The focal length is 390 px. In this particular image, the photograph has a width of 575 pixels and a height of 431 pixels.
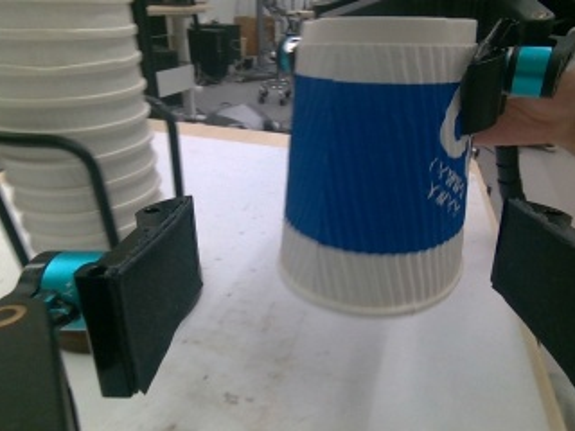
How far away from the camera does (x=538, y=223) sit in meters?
0.086

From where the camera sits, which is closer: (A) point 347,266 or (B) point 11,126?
(A) point 347,266

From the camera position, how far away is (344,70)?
10.7 centimetres

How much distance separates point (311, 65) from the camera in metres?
0.115

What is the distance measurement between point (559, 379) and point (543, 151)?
2.784 metres

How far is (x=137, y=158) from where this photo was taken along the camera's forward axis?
0.720 feet

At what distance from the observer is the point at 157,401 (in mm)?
208

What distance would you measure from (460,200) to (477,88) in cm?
3.7

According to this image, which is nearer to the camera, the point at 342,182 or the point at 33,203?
the point at 342,182

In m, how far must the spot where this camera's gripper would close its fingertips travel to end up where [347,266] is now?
0.018

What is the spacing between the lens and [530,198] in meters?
1.860

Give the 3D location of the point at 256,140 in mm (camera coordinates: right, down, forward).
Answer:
(-45, -109, 573)

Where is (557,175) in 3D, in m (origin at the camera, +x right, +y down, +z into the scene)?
(1.547, -0.232, 2.126)

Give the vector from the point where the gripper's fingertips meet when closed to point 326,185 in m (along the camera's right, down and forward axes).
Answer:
(-0.004, -0.017, 0.009)

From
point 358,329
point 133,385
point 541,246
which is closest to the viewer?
point 133,385

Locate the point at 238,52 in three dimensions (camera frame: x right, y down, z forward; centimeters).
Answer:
(-49.4, -164.5, 397.0)

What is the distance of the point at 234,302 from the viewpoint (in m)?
0.275

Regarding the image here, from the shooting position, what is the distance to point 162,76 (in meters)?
2.390

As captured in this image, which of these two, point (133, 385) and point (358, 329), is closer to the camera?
point (133, 385)

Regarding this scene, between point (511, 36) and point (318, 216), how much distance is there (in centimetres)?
8.7

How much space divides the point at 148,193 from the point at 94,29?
88 millimetres

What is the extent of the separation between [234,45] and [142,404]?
13.561ft

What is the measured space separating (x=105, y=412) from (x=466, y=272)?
26.3 cm

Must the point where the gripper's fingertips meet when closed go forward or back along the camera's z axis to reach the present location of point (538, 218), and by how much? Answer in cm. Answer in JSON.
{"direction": "back", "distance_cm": 2.6}

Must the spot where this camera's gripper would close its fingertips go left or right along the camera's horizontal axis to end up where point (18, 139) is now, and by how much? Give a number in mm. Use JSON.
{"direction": "left", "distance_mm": 137}

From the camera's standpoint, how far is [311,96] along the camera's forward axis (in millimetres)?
118

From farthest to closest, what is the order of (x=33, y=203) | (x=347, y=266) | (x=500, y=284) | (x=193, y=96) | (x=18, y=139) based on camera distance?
(x=193, y=96), (x=33, y=203), (x=18, y=139), (x=347, y=266), (x=500, y=284)
